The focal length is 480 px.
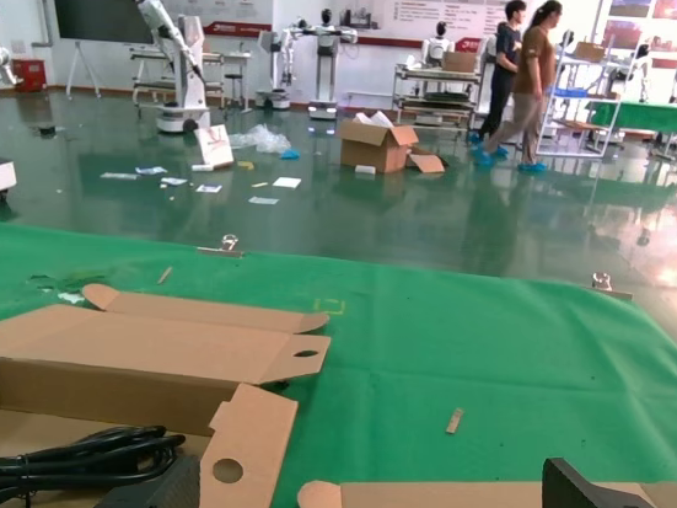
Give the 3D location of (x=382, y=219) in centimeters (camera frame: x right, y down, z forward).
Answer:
(30.6, -23.6, 332.9)

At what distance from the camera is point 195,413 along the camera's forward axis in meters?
0.401

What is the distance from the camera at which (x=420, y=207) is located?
356.0cm

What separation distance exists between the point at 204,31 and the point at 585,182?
193.15 inches

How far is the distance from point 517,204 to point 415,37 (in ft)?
10.473

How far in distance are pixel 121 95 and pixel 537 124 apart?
5075 mm

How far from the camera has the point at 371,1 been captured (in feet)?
19.249

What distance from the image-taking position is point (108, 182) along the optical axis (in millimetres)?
3662

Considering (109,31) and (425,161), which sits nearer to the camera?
(425,161)

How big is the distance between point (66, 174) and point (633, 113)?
492.1 cm

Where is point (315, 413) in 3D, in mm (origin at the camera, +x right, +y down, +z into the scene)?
(-21, 147, 442)

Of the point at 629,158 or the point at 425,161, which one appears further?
the point at 629,158

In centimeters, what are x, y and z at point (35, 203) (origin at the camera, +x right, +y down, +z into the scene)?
(-200.9, -33.4, 318.6)

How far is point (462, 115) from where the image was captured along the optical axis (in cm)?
522.2

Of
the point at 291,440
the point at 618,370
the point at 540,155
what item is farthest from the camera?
the point at 540,155

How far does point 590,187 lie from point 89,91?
6.248 meters

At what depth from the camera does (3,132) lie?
4.733 metres

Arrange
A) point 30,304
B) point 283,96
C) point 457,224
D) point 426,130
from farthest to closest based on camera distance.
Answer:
point 283,96
point 426,130
point 457,224
point 30,304

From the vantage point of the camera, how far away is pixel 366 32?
597.1 cm

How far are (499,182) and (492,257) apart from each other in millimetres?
1529

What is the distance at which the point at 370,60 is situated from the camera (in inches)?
238.45

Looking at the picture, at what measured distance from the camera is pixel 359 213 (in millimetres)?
3408

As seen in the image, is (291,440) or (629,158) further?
(629,158)
